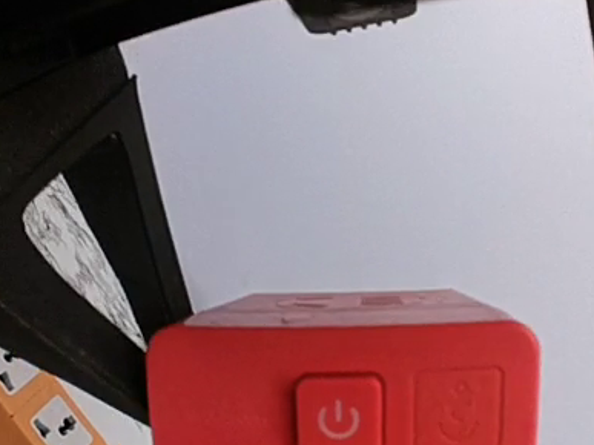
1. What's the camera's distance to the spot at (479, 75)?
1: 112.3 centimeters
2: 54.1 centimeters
2
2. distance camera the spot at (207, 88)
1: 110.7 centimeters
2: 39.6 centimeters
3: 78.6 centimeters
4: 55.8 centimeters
4
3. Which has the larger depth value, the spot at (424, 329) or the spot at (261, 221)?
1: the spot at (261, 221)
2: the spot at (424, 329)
1
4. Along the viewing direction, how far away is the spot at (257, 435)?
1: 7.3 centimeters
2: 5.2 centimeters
1
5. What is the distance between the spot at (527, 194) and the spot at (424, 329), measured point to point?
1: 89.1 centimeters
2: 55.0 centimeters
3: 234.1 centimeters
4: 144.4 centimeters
2
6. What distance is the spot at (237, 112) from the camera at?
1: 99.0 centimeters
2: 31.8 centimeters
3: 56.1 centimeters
3
